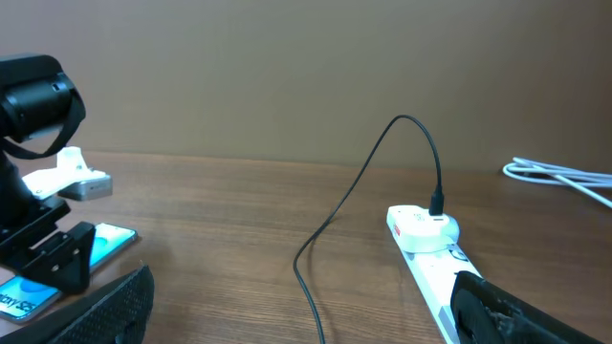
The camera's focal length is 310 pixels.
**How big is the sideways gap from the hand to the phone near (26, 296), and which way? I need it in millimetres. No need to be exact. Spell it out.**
two hundred seventy-eight millimetres to the left

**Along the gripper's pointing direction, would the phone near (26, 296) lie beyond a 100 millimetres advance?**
yes

